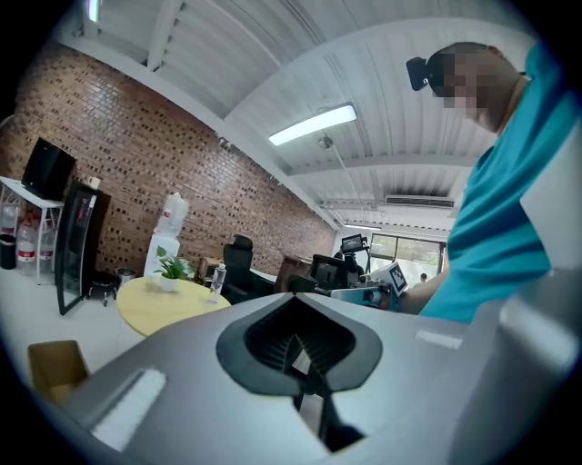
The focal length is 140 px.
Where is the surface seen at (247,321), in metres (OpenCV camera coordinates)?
(-0.026, 0.051, 0.068)

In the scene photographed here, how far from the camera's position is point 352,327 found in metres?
0.061

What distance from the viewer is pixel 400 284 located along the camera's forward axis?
9.96 inches

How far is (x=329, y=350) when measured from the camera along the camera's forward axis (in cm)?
6.9

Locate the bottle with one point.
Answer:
(216, 280)

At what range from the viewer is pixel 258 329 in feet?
0.226

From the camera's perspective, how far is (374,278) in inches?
11.16

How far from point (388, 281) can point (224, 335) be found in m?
0.320

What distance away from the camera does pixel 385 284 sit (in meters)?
0.259

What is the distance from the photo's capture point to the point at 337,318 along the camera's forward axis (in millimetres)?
71

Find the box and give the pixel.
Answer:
(55, 368)

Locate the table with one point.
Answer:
(169, 305)

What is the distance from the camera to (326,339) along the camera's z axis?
0.073 metres

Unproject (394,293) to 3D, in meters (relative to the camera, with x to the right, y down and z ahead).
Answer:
(0.217, 0.134, 0.246)
